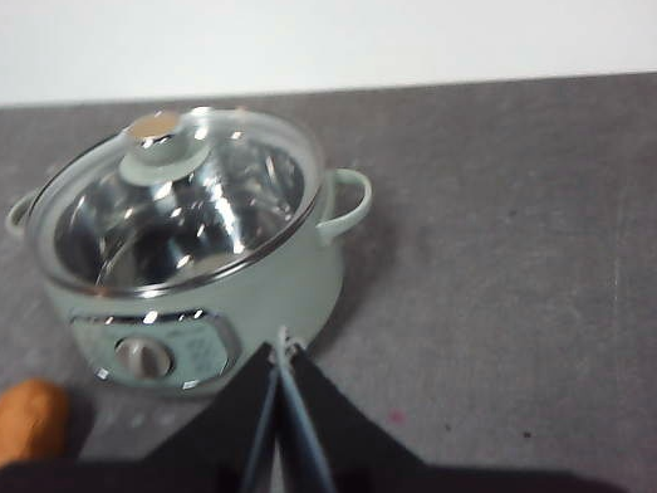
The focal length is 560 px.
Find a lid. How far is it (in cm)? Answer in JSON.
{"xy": [201, 203], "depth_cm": 53.8}
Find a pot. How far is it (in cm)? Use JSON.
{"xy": [181, 240], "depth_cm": 55.8}
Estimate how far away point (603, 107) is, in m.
0.661
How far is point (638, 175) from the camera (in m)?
0.565
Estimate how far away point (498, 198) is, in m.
0.575
